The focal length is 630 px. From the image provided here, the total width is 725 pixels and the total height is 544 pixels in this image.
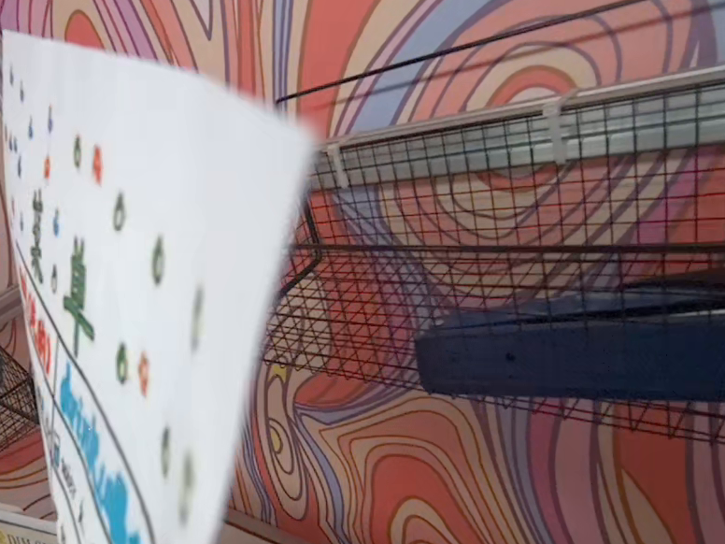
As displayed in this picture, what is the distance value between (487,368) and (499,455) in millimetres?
296

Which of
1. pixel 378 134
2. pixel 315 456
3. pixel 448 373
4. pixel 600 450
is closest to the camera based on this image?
pixel 448 373

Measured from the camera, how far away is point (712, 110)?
0.406 m

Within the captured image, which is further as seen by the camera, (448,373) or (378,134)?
(378,134)

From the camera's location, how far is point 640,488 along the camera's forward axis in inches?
22.56

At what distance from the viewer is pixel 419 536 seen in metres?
0.718

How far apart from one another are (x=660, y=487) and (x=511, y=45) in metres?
0.328

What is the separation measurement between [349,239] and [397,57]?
0.152 m

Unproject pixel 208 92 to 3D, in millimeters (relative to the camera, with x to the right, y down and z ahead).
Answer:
(-18, -20, 75)

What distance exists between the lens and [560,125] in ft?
1.445

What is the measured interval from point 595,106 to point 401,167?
12.2cm

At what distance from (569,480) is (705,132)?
0.301 metres

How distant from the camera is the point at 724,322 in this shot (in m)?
0.324

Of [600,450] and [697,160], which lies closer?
[697,160]

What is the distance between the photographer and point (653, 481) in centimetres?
56.6

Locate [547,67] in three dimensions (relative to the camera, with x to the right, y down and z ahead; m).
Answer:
(0.106, -0.117, 0.487)

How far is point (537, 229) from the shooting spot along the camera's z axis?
1.749ft

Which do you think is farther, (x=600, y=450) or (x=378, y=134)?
(x=600, y=450)

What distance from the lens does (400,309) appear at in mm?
624

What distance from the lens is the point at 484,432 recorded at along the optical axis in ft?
2.065

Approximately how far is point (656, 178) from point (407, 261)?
0.183m

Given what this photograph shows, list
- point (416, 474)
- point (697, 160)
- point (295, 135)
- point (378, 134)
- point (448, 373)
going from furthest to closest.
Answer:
point (416, 474) > point (378, 134) > point (697, 160) > point (448, 373) > point (295, 135)

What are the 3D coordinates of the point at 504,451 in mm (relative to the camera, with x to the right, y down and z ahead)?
(121, 154, 625)
